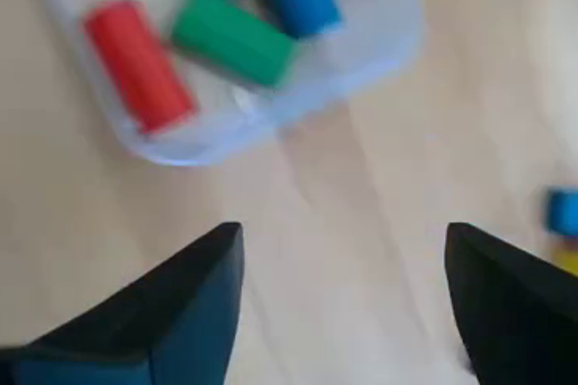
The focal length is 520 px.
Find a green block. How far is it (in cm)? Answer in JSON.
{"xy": [220, 32], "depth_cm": 24.9}
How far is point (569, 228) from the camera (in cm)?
35.5
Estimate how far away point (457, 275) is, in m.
0.10
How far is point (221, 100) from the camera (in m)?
0.28
